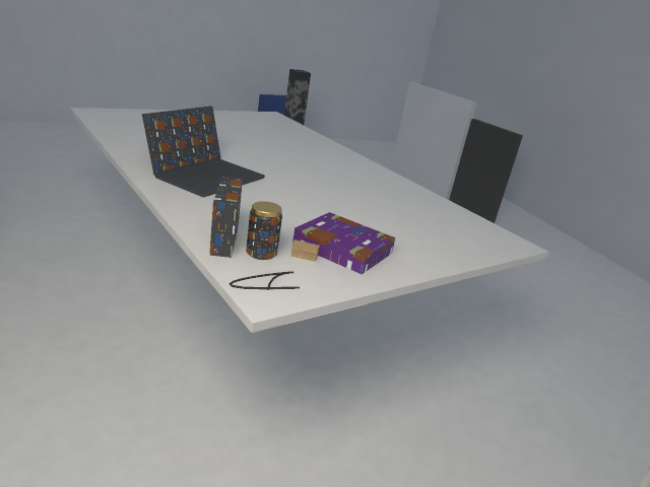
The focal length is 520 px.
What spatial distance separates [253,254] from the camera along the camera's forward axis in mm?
1416

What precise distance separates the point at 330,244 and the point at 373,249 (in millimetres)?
122

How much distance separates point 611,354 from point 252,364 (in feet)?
5.500

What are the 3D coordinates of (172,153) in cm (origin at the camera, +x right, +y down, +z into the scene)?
(-56.3, -33.1, 190.6)

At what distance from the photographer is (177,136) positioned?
1.922m

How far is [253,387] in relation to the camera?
183.9 cm

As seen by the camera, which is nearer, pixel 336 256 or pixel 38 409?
pixel 336 256

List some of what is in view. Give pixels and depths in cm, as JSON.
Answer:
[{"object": "laptop", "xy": [190, 151], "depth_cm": 198.2}, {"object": "block", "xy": [305, 251], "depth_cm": 145.8}, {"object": "jar", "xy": [264, 230], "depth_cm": 138.1}]

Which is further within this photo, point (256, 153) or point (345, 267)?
point (256, 153)

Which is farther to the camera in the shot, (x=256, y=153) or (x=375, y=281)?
(x=256, y=153)

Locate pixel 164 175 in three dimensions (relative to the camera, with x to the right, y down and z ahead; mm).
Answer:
(-579, -247, 1861)

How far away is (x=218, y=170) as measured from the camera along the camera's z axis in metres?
1.993

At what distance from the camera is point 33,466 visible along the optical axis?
1.423 metres

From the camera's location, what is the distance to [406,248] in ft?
5.412

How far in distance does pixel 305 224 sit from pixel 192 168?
2.127 ft

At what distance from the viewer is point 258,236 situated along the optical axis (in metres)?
1.390

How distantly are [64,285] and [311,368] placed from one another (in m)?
1.130

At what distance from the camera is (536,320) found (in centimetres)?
259.0
